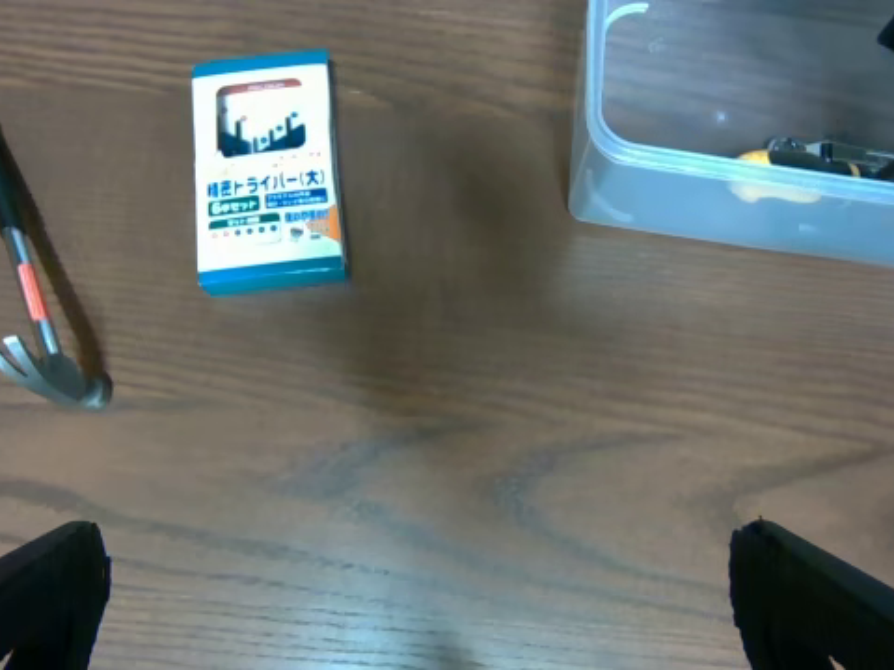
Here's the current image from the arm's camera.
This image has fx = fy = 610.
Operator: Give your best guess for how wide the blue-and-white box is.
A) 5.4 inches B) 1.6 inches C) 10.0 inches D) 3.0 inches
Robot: D
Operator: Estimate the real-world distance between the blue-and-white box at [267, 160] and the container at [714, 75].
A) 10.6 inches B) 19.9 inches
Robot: A
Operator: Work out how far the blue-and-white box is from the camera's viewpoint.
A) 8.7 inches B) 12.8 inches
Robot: B
